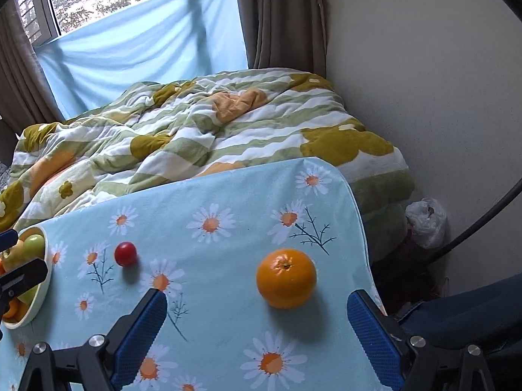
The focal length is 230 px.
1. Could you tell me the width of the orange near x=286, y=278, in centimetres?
5.7 centimetres
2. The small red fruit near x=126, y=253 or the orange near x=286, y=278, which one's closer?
The orange
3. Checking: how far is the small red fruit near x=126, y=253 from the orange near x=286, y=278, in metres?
0.197 metres
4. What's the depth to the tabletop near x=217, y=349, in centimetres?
21.2 centimetres
